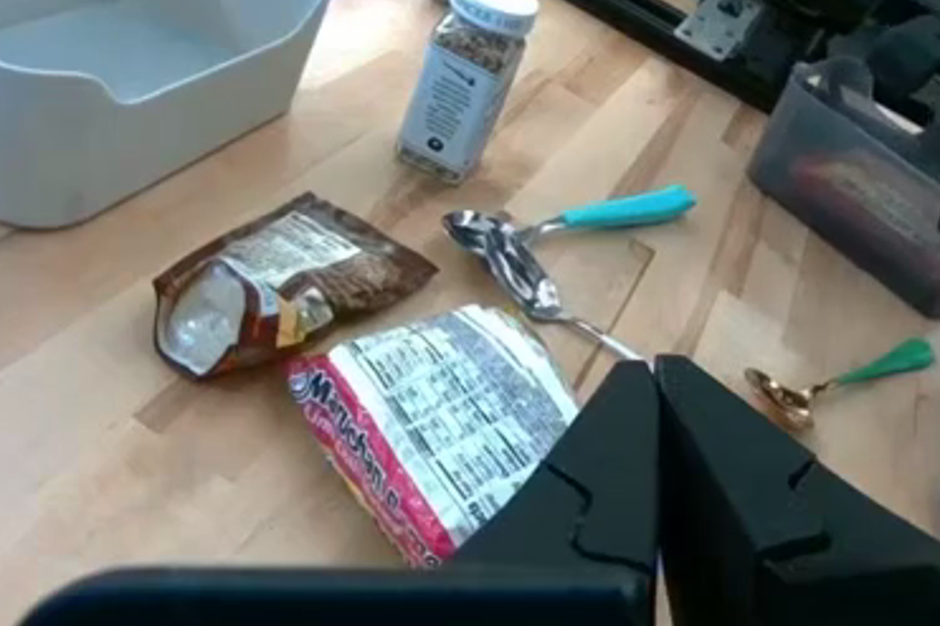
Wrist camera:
To point right at the small bottle near (477, 39), I need to shift 6 cm left and 1 cm up.
Relative to the end effector, the white bin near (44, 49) falls on the left.
The TCP must translate sideways to align with the brown packet, by 13 cm left.
In the tool frame, the up-or-down offset from the tool line to the white bin is 1 cm up.
The forward offset of the brown packet from the gripper's fingertips along the gripper's pointing direction is 23 cm.
